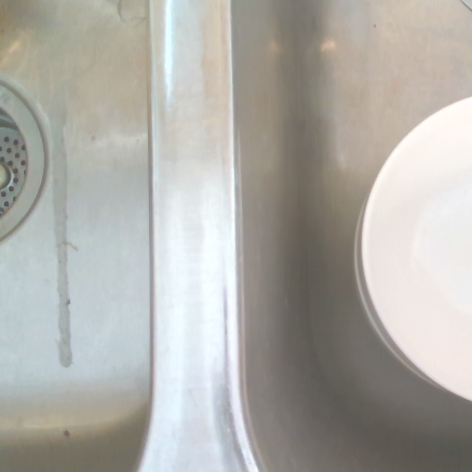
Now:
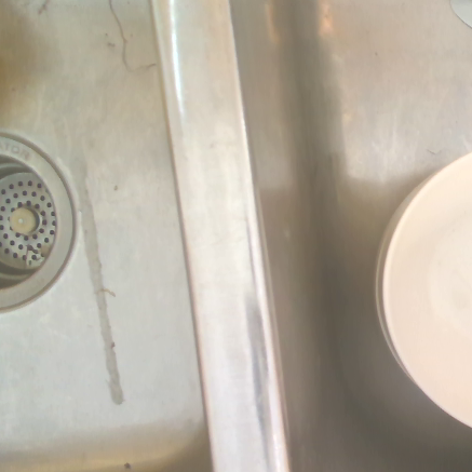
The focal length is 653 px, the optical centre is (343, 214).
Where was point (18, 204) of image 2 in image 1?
out of view
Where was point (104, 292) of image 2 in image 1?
[66, 245]
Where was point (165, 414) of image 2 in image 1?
[115, 383]
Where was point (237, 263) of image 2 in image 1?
[205, 128]
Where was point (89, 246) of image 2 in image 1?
[57, 196]
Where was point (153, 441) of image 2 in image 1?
[98, 412]
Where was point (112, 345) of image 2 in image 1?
[68, 302]
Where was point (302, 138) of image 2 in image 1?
[292, 101]
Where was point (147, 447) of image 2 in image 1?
[90, 418]
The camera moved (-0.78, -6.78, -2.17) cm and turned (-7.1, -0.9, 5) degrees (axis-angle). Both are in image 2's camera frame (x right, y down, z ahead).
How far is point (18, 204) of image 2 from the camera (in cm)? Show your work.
In image 1: out of view, so can't triangulate
Depth by eye ≈ 43.8 cm
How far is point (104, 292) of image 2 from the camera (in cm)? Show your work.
In image 1: (66, 245)
Lens distortion: small
Corrected for the turn = (66, 245) rotated by (7.1, 0.9, -5) degrees = (78, 188)
Disparity in y = 188 − 292 = -104 px
Pixels from centre = 188 − 214 = -26 px
Depth = (focal length × move down − pixels from centre × move ahead) ÷ disparity = (653 × (-6.78) − (-26) × (-2.17)) ÷ (-104) = (-4427.34 − 56.42) ÷ (-104) = -4483.76 ÷ (-104) = 43.1 cm
